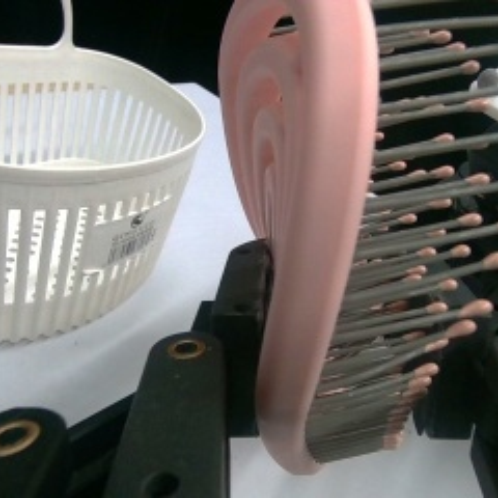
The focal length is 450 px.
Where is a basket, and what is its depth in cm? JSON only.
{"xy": [25, 144], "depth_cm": 26.3}
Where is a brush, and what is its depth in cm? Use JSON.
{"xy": [349, 191], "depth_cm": 5.2}
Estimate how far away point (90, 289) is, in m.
0.216
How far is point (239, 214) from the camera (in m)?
0.390
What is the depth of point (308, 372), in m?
0.064
